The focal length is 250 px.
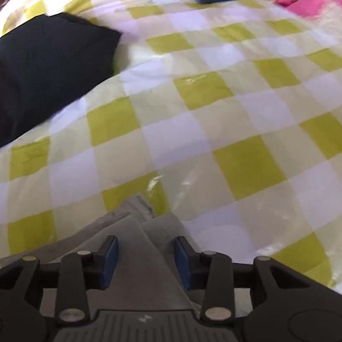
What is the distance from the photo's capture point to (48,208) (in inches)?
9.11

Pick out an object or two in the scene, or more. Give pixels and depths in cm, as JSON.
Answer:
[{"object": "black folded garment", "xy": [31, 78], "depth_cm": 29.7}]

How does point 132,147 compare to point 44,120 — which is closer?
point 132,147

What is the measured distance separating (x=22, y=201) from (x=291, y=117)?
1.043 feet

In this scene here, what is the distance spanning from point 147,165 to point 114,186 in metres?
0.038

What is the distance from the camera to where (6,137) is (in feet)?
0.929

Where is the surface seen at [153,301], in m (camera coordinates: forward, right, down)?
(0.128, -0.009, 0.074)

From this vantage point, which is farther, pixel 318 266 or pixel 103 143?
pixel 103 143

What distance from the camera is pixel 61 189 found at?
0.241m

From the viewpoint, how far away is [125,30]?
0.348 m

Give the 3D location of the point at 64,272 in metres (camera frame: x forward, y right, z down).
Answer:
(0.072, -0.035, 0.033)

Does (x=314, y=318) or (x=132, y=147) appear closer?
(x=314, y=318)

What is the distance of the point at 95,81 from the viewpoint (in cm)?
31.3

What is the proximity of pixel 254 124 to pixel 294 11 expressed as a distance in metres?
0.377

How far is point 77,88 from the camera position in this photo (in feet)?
1.009

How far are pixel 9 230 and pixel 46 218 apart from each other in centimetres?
4.8

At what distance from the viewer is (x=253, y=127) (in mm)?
254

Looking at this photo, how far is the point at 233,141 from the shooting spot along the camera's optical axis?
24.7 cm
